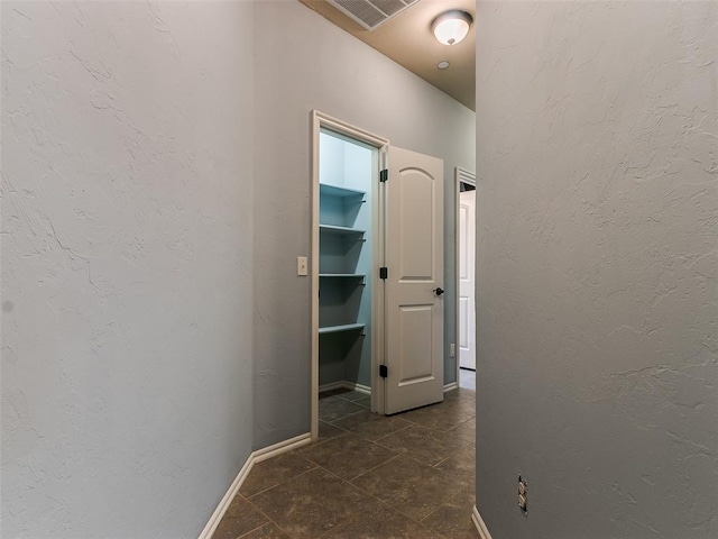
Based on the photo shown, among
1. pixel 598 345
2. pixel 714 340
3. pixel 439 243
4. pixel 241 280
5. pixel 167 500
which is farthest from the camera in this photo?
pixel 439 243

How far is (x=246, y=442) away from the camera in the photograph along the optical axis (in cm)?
190

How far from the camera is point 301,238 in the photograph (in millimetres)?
2250

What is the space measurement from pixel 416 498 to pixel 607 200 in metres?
1.55

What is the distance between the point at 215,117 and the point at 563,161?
129 cm

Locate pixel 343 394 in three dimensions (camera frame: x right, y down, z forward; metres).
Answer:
(-0.14, 1.15, 3.32)

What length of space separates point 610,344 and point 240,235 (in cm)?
155

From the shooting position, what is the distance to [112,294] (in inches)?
33.4

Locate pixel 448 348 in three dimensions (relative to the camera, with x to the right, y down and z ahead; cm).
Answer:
(82, 73, 332)

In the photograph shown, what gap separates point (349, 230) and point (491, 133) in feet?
6.65

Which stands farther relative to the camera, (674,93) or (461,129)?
(461,129)

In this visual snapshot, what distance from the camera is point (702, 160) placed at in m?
0.56

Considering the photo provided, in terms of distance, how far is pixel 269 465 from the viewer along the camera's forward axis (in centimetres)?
198

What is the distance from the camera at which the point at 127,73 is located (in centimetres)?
90

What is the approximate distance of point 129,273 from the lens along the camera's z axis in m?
0.91

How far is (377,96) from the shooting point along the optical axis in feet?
9.11

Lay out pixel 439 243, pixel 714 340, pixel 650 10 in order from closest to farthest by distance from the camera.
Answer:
pixel 714 340, pixel 650 10, pixel 439 243

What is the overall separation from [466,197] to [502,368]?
141 inches

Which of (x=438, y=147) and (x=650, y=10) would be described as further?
(x=438, y=147)

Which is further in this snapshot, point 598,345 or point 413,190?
point 413,190

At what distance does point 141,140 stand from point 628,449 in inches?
52.4

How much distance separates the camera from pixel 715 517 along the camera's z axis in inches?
21.4

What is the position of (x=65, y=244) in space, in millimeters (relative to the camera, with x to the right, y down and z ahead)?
(-576, -50, 708)
